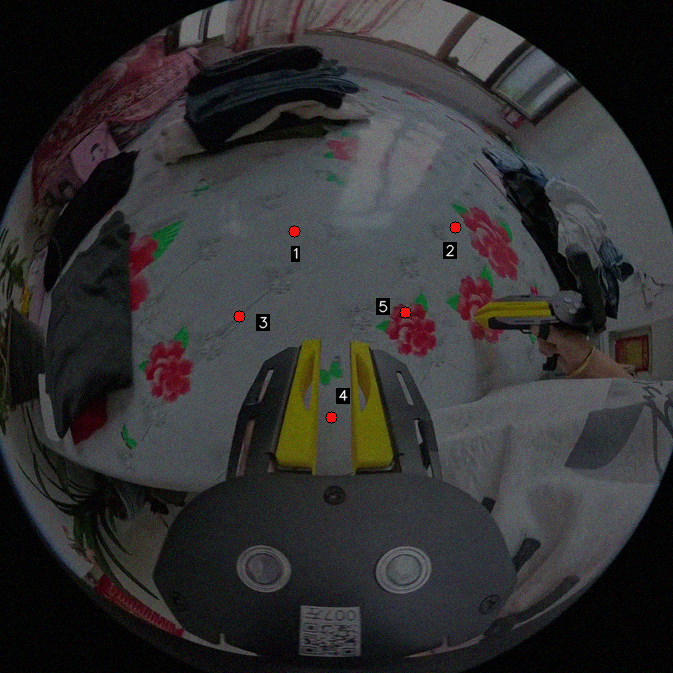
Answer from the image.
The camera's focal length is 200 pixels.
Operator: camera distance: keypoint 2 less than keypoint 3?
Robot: no
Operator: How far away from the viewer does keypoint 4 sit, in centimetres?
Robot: Keypoint 4 sits about 23.3 centimeters away.
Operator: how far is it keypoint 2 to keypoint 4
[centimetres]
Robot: Around 44.2 centimeters.
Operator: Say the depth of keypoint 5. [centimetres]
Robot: That's 28.1 centimeters.
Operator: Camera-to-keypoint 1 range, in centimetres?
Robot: I'd estimate 26.5 centimeters.
